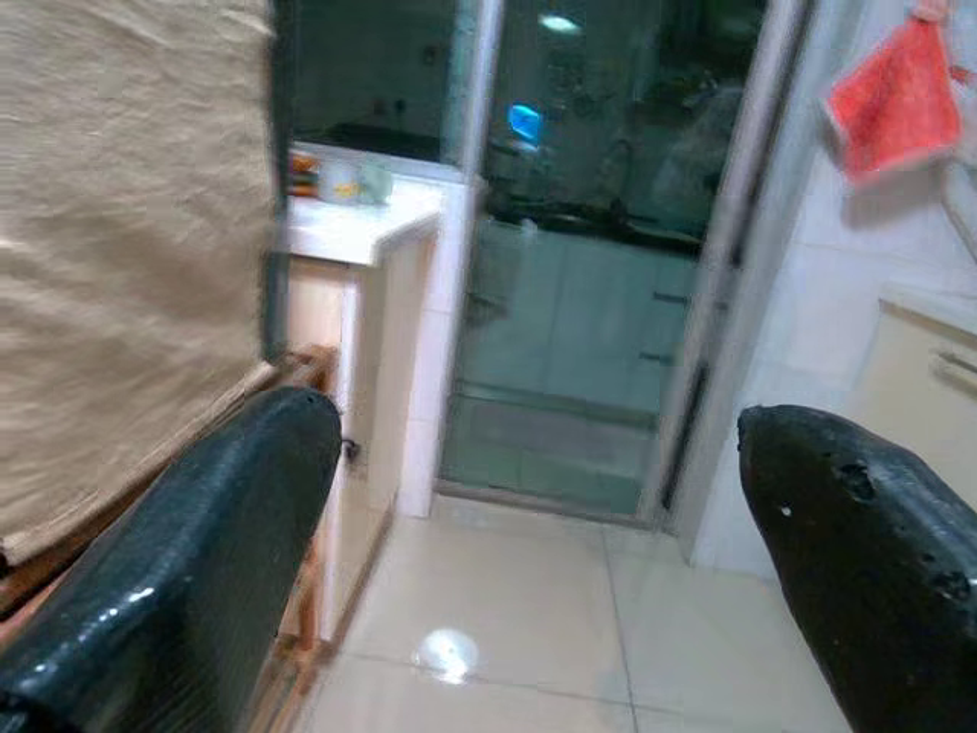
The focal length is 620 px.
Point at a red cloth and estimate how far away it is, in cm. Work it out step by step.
Pixel: (895, 100)
Edges: (879, 49), (910, 166)
Apparent span = √((910 − 879)² + (166 − 49)²) = 121 px
Real span ≈ 20.8 cm
Depth = focal length × real span ÷ apparent span = 620 × 20.8 ÷ 121 = 106.6 cm
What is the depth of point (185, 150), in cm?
45.7
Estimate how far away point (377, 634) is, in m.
1.084
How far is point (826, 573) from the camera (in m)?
0.077
